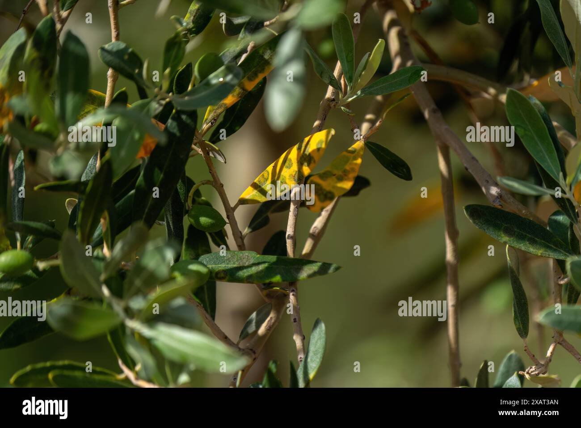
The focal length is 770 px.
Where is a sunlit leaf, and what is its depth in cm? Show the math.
Pixel: (263, 267)
Edges: (199, 259), (337, 269)
Size in pixels = sqrt((337 - 199)**2 + (269 - 259)**2) = 138 px
Actual size ~ 6.1 cm
Distance = focal length * actual size / size in pixels = 770 * 6.1 / 138 = 34.0 cm
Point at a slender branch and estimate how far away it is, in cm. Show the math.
Pixel: (449, 259)
Edges: (444, 143), (456, 386)
Size in pixels = sqrt((456 - 444)**2 + (386 - 143)**2) = 243 px
Actual size ~ 13.8 cm
Distance = focal length * actual size / size in pixels = 770 * 13.8 / 243 = 43.7 cm
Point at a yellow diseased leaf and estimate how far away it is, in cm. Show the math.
Pixel: (288, 168)
Edges: (240, 204), (333, 132)
Size in pixels = sqrt((333 - 240)**2 + (204 - 132)**2) = 118 px
Actual size ~ 5.4 cm
Distance = focal length * actual size / size in pixels = 770 * 5.4 / 118 = 35.2 cm
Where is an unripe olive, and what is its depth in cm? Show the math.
Pixel: (191, 271)
Edges: (171, 266), (209, 275)
Size in pixels = sqrt((209 - 171)**2 + (275 - 266)**2) = 39 px
Actual size ~ 1.6 cm
Distance = focal length * actual size / size in pixels = 770 * 1.6 / 39 = 31.6 cm
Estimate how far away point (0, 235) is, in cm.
32.7
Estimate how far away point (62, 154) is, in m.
0.273
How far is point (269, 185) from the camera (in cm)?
36.1
